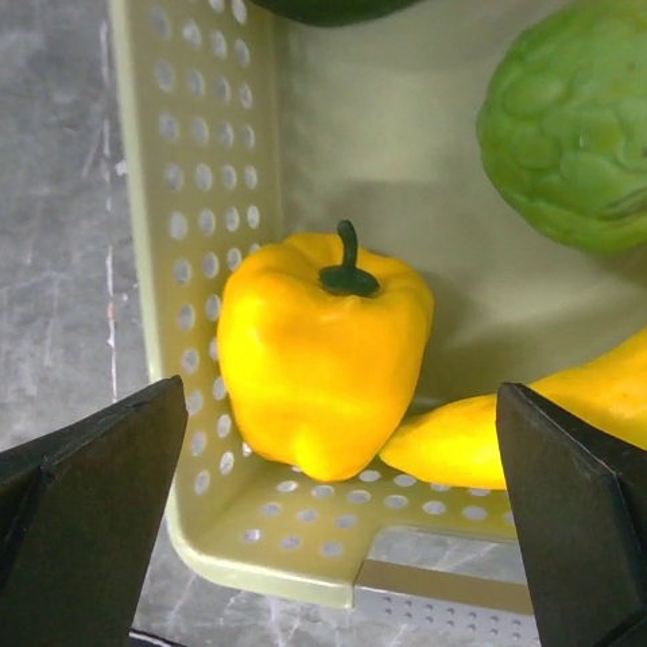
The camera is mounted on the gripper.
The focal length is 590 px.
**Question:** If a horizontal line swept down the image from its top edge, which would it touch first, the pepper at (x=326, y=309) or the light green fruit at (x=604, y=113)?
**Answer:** the light green fruit

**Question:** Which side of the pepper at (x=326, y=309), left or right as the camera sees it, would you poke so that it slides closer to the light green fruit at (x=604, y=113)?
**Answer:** left

